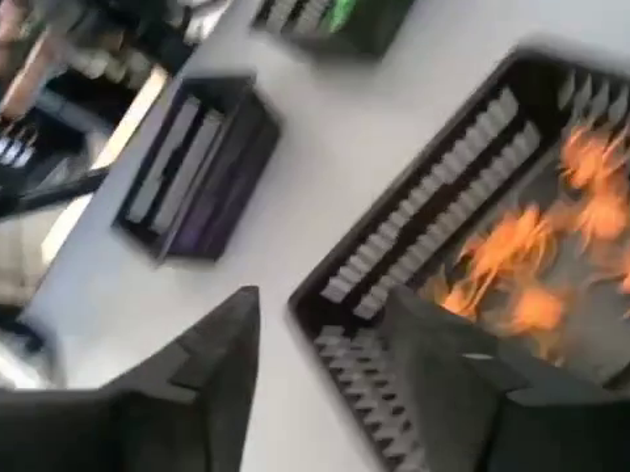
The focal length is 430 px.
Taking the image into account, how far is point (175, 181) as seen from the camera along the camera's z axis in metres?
0.37

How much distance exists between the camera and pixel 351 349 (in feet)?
0.65

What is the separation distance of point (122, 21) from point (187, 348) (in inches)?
16.22

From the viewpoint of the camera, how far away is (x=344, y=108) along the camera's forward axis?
1.023 ft

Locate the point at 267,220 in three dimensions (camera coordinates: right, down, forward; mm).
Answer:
(-37, -11, 321)

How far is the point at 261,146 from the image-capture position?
31.4cm

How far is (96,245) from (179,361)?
0.49 meters

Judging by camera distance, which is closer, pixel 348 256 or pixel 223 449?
pixel 223 449

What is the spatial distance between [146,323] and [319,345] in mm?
246

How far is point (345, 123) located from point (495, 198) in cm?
13.8

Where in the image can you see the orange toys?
(512,245)

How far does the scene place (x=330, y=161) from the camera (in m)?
0.30

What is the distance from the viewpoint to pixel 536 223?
0.19 m

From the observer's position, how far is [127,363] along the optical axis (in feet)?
1.23

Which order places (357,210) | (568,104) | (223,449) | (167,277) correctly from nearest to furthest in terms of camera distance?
(223,449)
(568,104)
(357,210)
(167,277)

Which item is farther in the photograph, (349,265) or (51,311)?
(51,311)

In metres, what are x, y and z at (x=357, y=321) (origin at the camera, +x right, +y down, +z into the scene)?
(0.021, 0.042, 0.210)

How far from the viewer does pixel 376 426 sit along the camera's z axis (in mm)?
162
